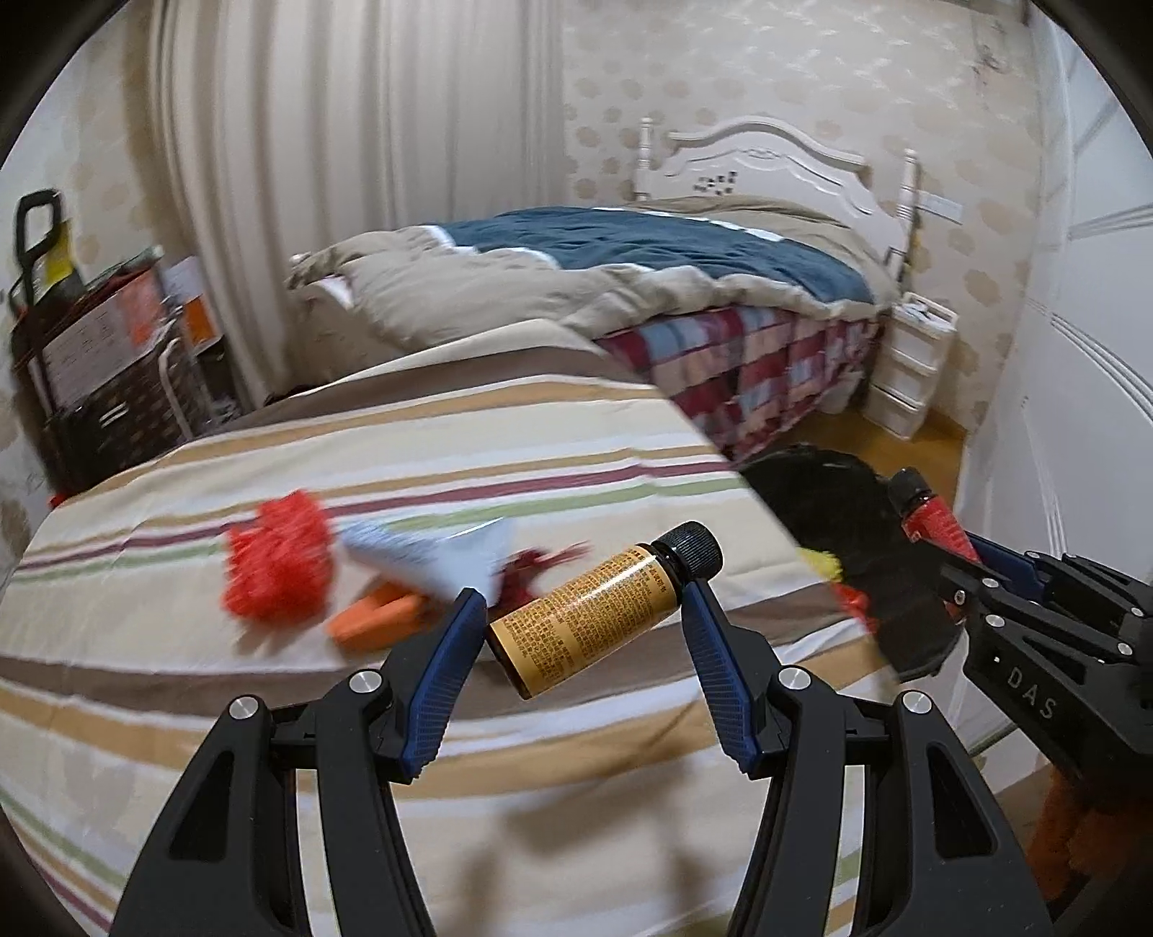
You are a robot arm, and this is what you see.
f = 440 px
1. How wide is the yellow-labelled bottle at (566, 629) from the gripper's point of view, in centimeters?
It measures about 2.2 centimeters.
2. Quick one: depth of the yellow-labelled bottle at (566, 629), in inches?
Approximately 4.2 inches.
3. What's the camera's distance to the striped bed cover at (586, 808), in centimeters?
The striped bed cover at (586, 808) sits about 13.6 centimeters away.
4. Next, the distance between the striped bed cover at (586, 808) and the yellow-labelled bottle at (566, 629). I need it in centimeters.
Around 9.3 centimeters, point to point.
